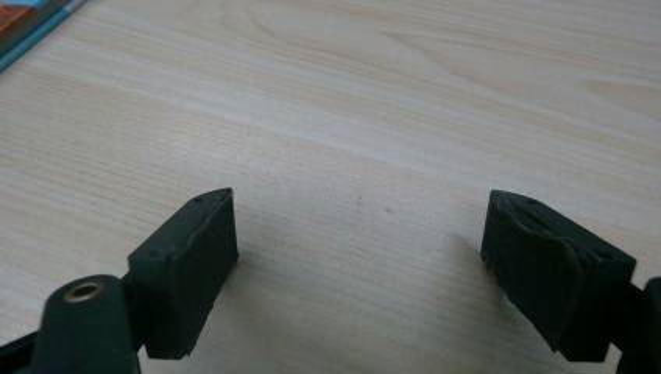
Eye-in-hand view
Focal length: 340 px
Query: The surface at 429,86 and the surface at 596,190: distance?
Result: ~0.071 meters
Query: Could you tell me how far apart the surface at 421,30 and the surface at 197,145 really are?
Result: Somewhere around 0.113 meters.
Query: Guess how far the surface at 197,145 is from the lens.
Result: I'd estimate 0.126 meters.
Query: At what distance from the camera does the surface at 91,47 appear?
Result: Roughly 0.152 meters.
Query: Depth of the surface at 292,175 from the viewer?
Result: Somewhere near 0.121 meters.
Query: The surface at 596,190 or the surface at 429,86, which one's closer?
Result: Closer: the surface at 596,190
